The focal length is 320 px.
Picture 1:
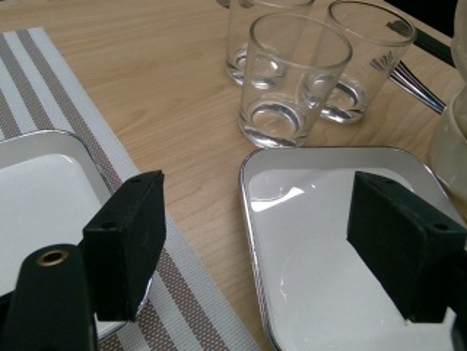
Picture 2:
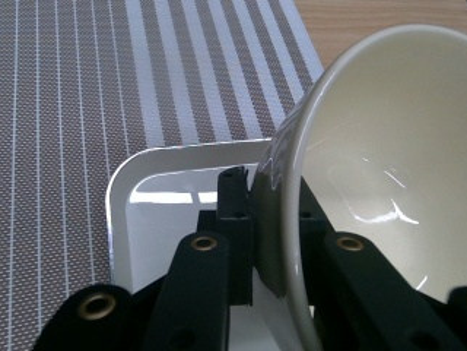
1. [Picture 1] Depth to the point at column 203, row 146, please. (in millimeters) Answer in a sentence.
The point at column 203, row 146 sits 259 mm from the camera.
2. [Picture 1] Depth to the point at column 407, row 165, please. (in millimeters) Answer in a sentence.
The range from the camera to the point at column 407, row 165 is 257 mm.
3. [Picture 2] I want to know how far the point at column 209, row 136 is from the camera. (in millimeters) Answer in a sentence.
Measured from the camera, the point at column 209, row 136 is 214 mm away.
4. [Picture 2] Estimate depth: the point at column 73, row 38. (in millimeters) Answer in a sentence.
The point at column 73, row 38 lies at roughly 224 mm from the camera.
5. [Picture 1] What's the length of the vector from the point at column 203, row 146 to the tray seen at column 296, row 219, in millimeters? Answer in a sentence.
A string stretched from the point at column 203, row 146 to the tray seen at column 296, row 219 would measure 95 mm.
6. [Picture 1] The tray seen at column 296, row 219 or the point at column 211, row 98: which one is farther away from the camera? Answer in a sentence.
Comparing how far the tray seen at column 296, row 219 and the point at column 211, row 98 are from the camera, the farther is the point at column 211, row 98.
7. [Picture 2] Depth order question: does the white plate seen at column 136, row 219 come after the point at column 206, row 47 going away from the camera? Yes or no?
No
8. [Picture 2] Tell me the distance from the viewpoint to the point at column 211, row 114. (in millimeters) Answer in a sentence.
The camera depth at the point at column 211, row 114 is 222 mm.
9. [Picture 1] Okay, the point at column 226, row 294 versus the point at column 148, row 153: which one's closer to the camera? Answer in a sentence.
Measured from the camera, the closer of the point at column 226, row 294 and the point at column 148, row 153 is the point at column 226, row 294.
